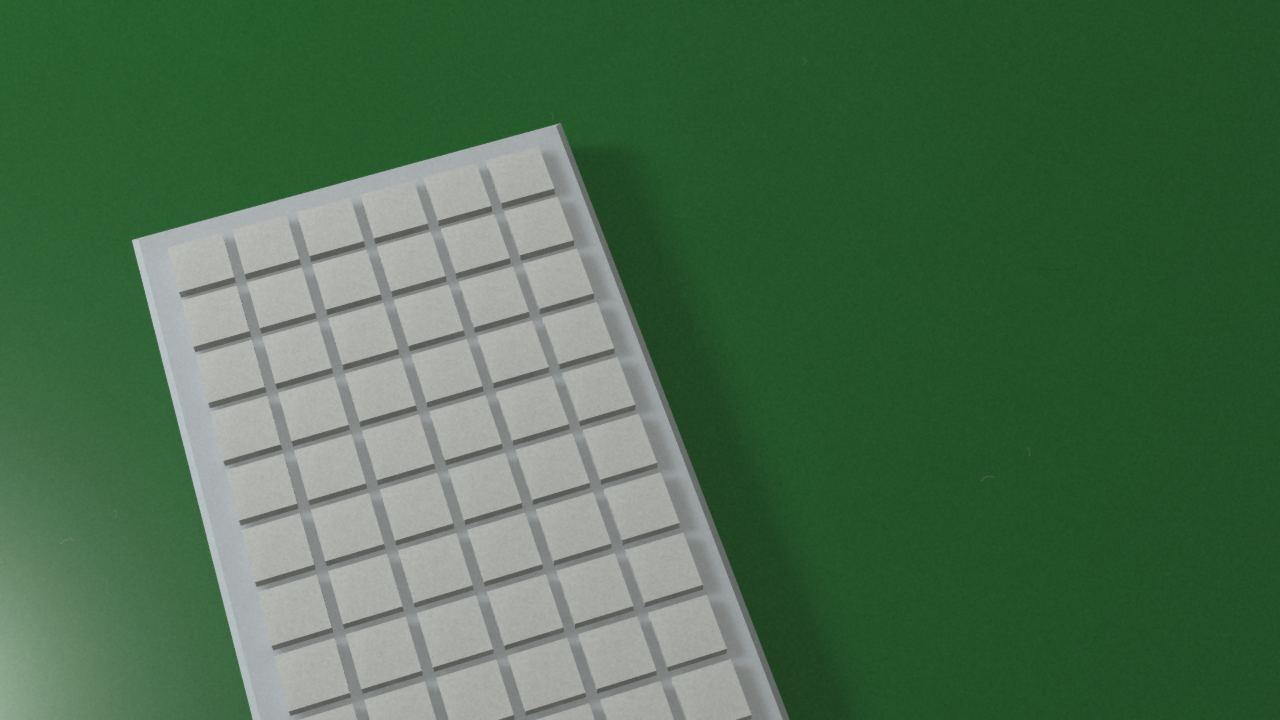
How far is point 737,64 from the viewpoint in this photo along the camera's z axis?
69.4 cm

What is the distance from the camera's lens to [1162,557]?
0.606 meters

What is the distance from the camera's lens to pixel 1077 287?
2.133 feet

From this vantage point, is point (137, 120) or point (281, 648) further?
point (137, 120)

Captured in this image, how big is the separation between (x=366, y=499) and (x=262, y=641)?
0.154ft

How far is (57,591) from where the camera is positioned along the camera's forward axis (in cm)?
60.7

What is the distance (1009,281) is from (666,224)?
4.00 inches

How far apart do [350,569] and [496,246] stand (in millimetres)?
107

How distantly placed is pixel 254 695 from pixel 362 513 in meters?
0.056

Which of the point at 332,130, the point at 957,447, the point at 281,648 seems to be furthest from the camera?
the point at 332,130

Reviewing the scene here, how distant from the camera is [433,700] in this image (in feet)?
1.882

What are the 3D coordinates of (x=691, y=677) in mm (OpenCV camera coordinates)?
(13, 81, 572)

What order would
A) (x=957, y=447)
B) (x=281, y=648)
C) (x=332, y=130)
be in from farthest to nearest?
1. (x=332, y=130)
2. (x=957, y=447)
3. (x=281, y=648)

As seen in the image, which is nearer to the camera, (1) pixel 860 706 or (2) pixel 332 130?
(1) pixel 860 706

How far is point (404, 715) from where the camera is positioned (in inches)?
22.38

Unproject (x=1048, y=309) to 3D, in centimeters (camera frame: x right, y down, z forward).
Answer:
(11.8, -1.5, 64.6)

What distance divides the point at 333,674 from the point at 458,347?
0.101 metres

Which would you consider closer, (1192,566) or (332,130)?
(1192,566)

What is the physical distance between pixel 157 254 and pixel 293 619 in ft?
0.413

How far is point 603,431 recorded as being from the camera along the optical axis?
0.609 metres

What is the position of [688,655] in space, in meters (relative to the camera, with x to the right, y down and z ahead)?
(0.012, 0.076, 0.575)

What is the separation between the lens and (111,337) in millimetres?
648

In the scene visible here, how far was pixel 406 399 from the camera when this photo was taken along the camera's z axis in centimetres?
61.6
